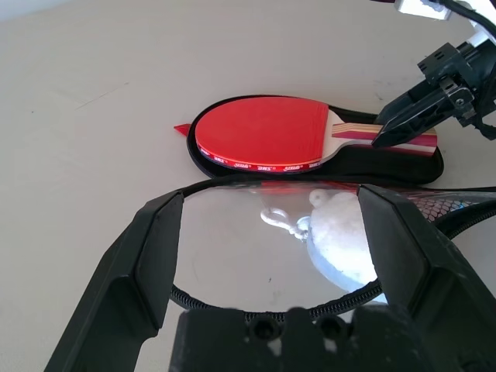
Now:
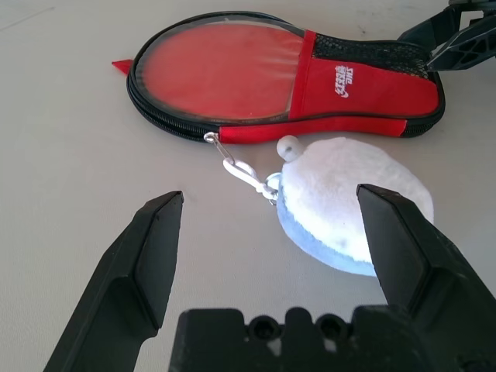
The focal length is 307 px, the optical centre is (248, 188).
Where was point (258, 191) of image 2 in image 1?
[290, 232]
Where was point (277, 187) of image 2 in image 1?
[307, 227]
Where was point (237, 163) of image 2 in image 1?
[274, 210]
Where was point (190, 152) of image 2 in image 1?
[233, 197]
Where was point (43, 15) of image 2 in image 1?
[117, 85]
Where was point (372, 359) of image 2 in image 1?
on the gripper
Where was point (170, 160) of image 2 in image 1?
[218, 204]
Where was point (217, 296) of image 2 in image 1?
hidden
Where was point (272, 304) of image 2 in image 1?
hidden
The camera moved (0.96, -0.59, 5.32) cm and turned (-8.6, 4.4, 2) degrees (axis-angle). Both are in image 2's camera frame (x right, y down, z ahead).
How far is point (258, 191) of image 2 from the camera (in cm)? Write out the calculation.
In image 1: (290, 232)
Lens distortion: small
With the camera's turn undone = (290, 232) rotated by (8.6, -4.4, -2) degrees = (267, 184)
Disparity in x = 267 - 258 = 9 px, too small to triangulate
Estimated depth ~ 23.2 cm
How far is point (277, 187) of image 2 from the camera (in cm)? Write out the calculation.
In image 1: (307, 227)
Lens distortion: small
With the camera's turn undone = (307, 227) rotated by (8.6, -4.4, -2) degrees = (283, 179)
Disparity in y = 179 - 187 = -8 px, too small to triangulate
Estimated depth ~ 18.7 cm
